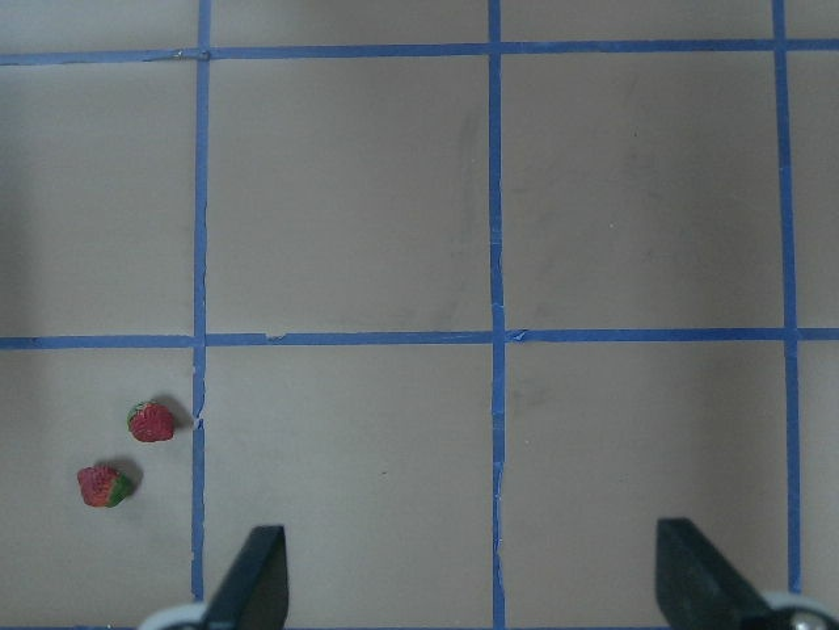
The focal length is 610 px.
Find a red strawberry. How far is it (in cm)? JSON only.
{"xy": [150, 419], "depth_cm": 46.3}
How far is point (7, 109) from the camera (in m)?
0.503
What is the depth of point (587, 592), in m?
0.488
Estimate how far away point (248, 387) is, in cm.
49.5
